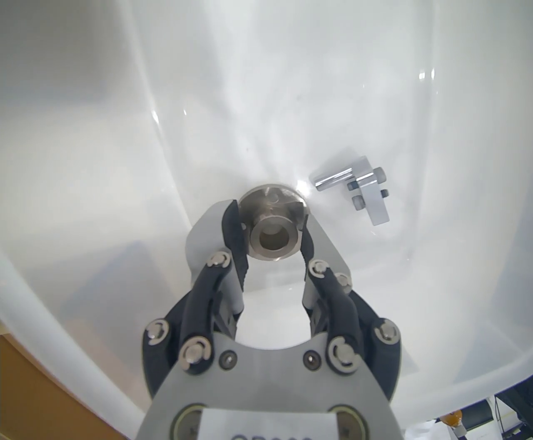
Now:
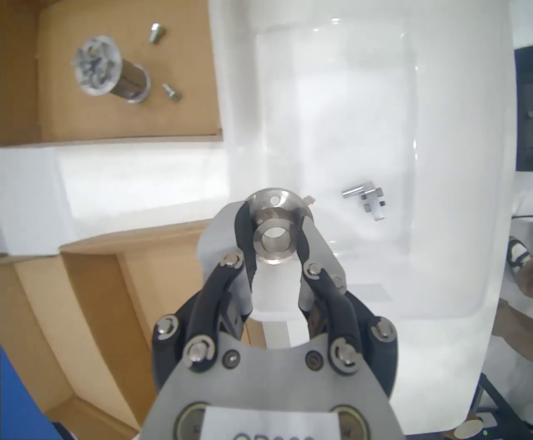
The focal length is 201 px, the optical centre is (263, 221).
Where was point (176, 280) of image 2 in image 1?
[80, 340]
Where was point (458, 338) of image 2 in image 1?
[448, 327]
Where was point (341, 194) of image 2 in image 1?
[314, 185]
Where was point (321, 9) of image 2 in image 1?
out of view
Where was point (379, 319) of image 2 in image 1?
on the gripper
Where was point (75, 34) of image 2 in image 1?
out of view
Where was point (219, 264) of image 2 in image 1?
moved
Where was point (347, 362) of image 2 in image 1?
on the gripper
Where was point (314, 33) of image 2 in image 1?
out of view
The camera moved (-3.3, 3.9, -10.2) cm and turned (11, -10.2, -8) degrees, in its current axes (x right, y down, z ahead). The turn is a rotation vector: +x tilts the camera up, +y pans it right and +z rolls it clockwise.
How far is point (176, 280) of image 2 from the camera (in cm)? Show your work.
Match in image 1: (80, 340)
Lens distortion: too large to triangulate
Depth by eye ≈ 28.3 cm
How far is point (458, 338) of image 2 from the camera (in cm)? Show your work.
Match in image 1: (448, 327)
Lens distortion: too large to triangulate
Depth by eye ≈ 26.1 cm
